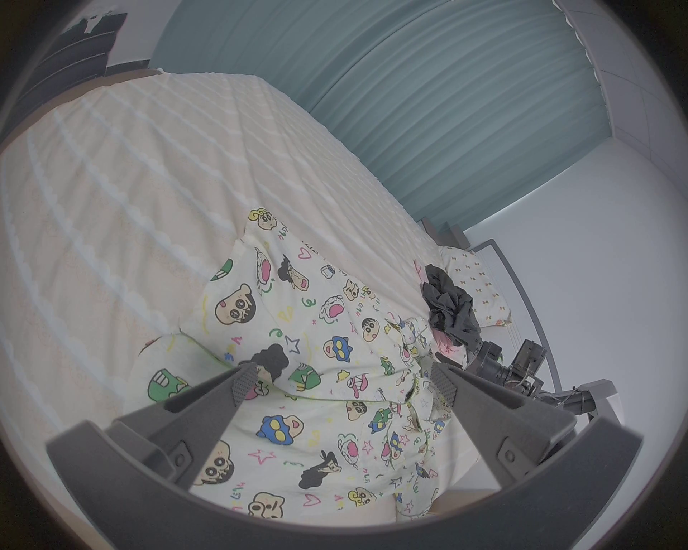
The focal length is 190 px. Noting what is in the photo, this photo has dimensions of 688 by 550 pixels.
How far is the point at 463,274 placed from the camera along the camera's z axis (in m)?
1.154

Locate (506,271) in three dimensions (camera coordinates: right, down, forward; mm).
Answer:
(1220, -27, 1108)

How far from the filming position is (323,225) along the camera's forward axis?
0.405 meters

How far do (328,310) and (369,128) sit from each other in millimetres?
1358

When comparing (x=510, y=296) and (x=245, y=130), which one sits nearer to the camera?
(x=245, y=130)

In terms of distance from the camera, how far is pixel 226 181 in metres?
0.263

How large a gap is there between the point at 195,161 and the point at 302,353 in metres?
0.352

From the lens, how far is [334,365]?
0.826 feet

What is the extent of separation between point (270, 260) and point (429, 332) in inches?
18.93

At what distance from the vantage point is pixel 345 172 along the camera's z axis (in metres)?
0.701

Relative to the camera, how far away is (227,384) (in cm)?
6.4

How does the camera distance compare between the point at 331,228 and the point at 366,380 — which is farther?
the point at 331,228

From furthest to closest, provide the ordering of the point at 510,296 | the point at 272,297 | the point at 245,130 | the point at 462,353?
the point at 510,296 > the point at 462,353 > the point at 245,130 > the point at 272,297

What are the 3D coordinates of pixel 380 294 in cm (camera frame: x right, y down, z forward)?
(9.0, 4.7, 44.1)

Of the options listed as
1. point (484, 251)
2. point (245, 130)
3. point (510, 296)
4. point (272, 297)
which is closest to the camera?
point (272, 297)

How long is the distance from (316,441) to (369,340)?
196 millimetres

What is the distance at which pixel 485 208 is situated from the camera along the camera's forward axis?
1.421 m

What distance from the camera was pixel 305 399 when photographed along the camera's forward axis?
195mm

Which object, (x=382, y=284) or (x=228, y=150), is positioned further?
(x=382, y=284)

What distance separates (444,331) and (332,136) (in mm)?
1069

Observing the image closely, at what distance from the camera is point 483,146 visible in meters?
1.021

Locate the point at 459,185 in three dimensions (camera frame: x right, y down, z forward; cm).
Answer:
(97.4, -75.1, 130.9)

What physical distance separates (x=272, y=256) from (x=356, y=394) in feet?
0.775
